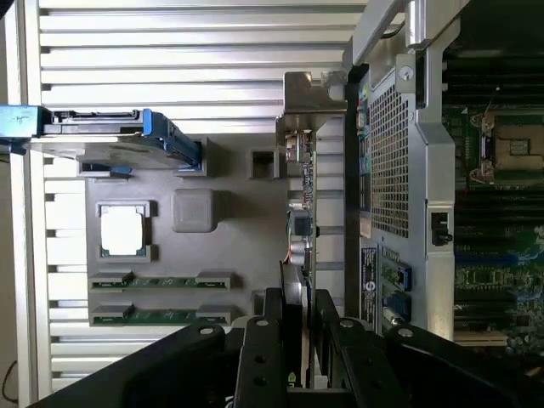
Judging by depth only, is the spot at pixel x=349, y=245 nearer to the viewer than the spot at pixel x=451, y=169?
no

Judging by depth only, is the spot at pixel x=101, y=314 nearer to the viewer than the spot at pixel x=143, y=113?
no

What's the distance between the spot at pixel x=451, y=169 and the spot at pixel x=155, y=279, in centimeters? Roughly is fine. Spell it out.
thirty centimetres

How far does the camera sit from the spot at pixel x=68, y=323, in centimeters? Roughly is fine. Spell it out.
thirty-seven centimetres

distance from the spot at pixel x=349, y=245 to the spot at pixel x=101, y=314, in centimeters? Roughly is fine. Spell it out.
twenty-seven centimetres

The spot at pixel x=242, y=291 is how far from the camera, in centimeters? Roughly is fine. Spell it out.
thirty-six centimetres

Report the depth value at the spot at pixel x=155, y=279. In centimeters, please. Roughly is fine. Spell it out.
thirty-five centimetres

